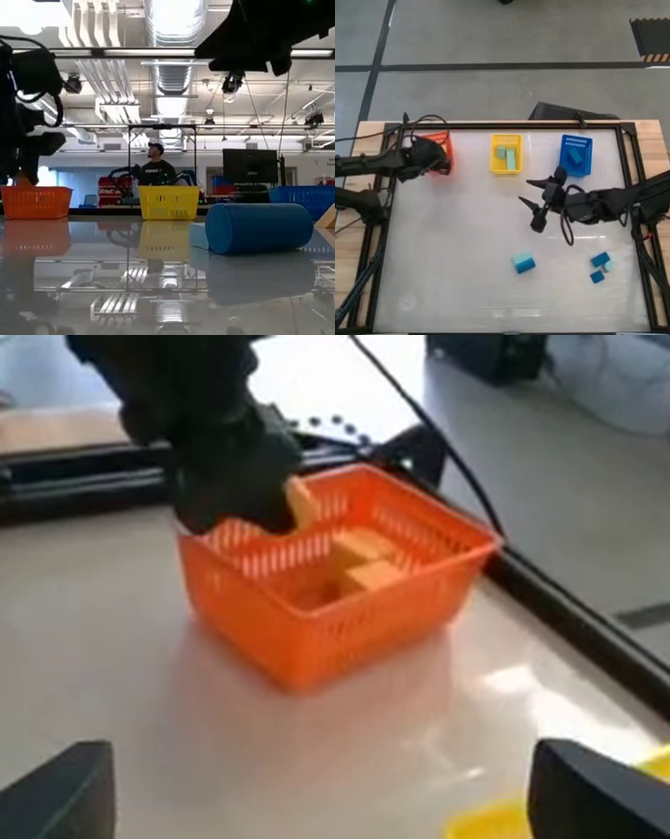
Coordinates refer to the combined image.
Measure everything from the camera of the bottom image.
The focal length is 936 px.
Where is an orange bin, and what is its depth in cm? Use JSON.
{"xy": [336, 567], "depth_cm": 54.5}
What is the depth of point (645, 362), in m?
3.389
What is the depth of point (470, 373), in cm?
346.6
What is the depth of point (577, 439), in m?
3.038
